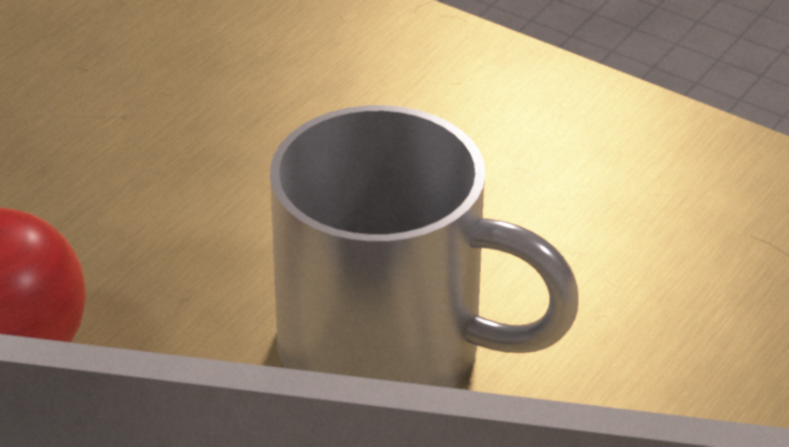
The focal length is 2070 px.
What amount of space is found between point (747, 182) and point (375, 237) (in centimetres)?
20.2

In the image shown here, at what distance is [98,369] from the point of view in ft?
2.009

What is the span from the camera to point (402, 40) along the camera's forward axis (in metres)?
0.868

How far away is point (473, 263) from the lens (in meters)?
0.687

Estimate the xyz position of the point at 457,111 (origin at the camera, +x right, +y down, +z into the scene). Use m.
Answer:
(0.025, -0.045, 0.831)

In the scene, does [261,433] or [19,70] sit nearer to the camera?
[261,433]

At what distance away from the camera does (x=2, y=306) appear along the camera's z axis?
0.677 meters

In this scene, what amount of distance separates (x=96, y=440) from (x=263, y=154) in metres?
0.205

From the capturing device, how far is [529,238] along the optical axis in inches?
26.37

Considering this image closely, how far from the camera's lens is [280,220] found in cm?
67.3

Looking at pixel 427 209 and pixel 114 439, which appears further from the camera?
pixel 427 209

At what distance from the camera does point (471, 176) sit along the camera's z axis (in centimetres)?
69.2

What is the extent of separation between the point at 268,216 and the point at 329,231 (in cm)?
12.7

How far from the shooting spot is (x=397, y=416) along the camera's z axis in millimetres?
603

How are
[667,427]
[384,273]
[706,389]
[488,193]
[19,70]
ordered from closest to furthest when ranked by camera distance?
[667,427]
[384,273]
[706,389]
[488,193]
[19,70]

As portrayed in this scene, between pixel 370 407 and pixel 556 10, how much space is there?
5.384ft

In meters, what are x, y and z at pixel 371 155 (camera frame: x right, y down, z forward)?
(-0.008, -0.024, 0.718)

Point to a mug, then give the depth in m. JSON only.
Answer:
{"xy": [400, 277], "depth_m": 0.665}
